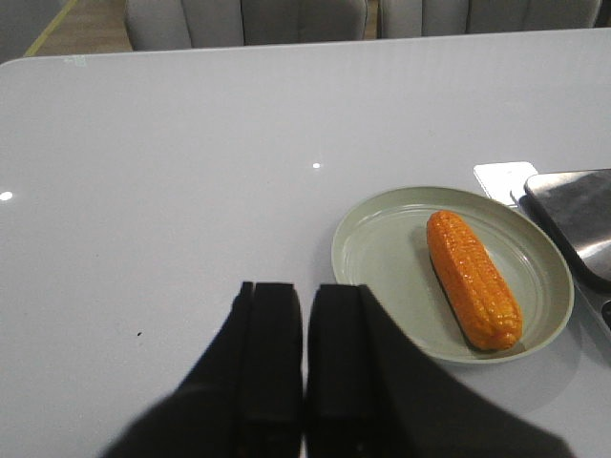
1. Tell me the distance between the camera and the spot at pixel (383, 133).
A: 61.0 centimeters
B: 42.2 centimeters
A
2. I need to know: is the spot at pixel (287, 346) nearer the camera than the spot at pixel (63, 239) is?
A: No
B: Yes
B
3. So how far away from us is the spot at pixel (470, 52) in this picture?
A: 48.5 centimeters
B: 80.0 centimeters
B
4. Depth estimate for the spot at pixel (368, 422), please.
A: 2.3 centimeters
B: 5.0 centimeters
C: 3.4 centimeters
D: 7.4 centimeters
D
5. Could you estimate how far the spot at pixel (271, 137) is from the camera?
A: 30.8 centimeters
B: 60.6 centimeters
B
